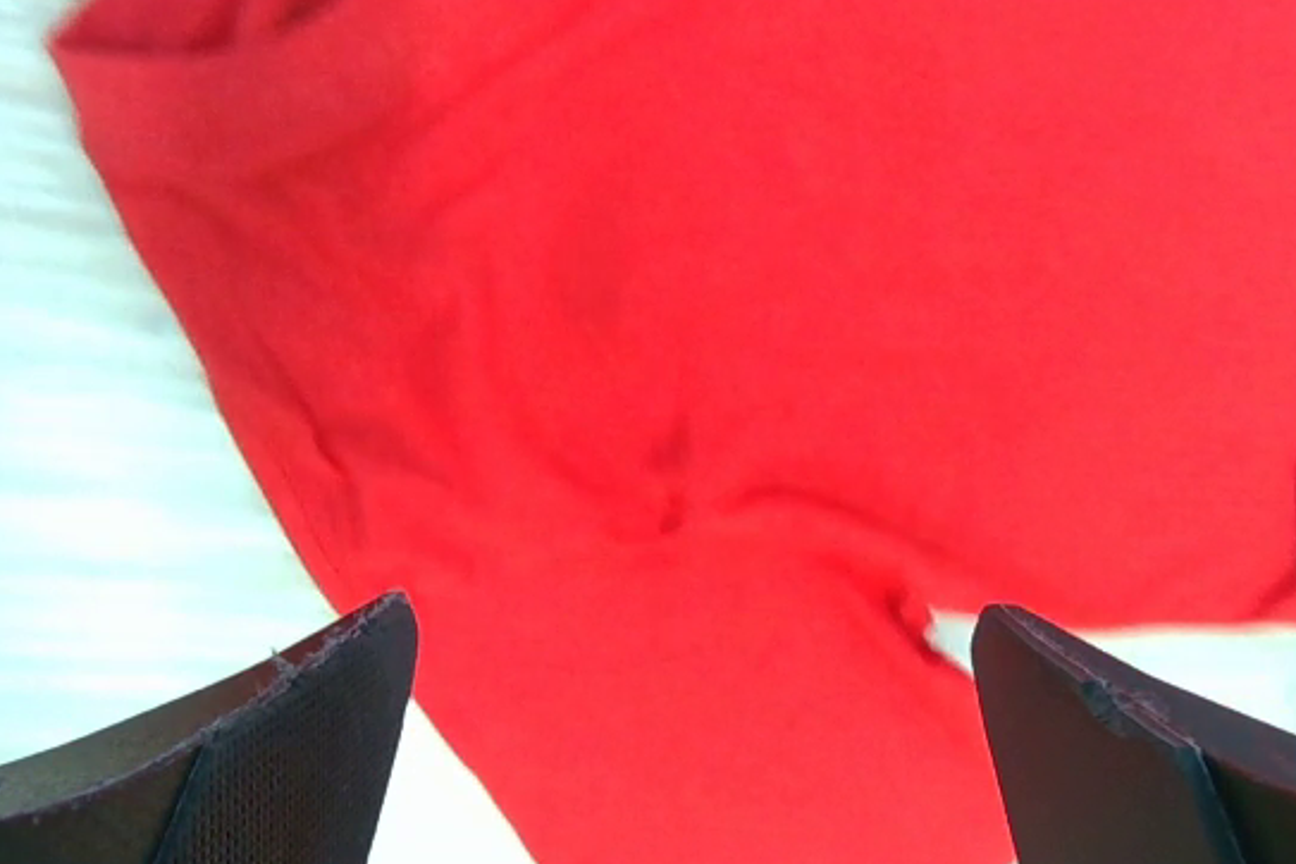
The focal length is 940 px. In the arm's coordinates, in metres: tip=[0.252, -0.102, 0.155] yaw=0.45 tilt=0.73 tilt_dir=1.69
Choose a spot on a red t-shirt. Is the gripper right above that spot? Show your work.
Red t-shirt: at (698, 306)
Going straight down, the gripper lands at: (573, 474)
Gap right in the image ≈ 0.039 m
Gap up in the image ≈ 0.050 m
Image right, in the arm's axes = (cos(yaw), sin(yaw)) = (cos(0.45), sin(0.45)) = (0.900, 0.435)
Image up, in the arm's axes = (-sin(yaw), cos(yaw)) = (-0.435, 0.900)
Move = gap right · image right + gap up · image up = 0.039 · (0.900, 0.435) + 0.050 · (-0.435, 0.900) = (0.013, 0.062) m
Target = tip + move = (0.252, -0.102) + (0.013, 0.062) = (0.265, -0.040) m
Distance to move = √(0.013² + 0.062²) = 0.063 m
Lined up (within 0.02 m)? 0.063 ≥ 0.02, so no
